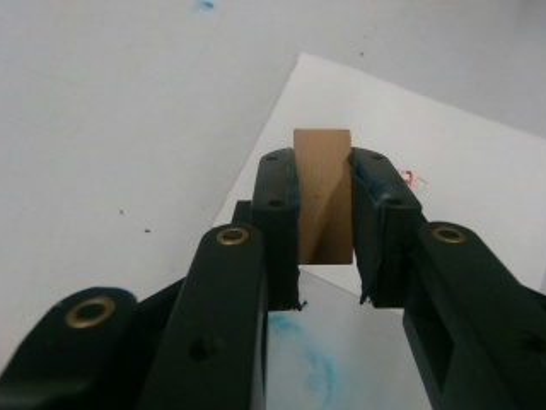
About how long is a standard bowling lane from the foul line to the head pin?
About 18 metres (60 feet)

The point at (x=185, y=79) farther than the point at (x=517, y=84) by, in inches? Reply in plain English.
1.4 in more distance.

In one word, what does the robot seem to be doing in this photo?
Grasping

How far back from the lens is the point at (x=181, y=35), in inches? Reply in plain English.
Approximately 8.8 in.

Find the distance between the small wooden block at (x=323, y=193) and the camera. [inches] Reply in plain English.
It's about 3.8 in away.

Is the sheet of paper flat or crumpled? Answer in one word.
Flat

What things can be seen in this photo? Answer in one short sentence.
A dark gripper, a wooden block, a sheet of white paper and a pale surface with blue marks are in view.

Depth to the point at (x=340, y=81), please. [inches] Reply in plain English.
Approximately 7.7 in.

